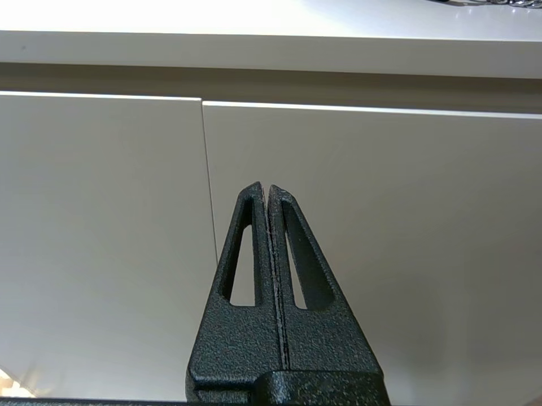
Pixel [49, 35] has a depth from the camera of 23 centimeters.
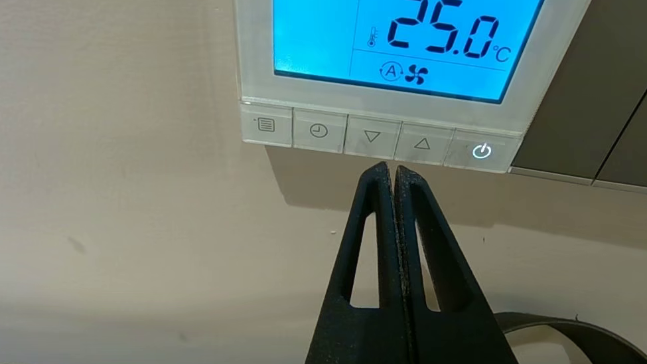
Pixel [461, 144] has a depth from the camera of 13 centimeters.
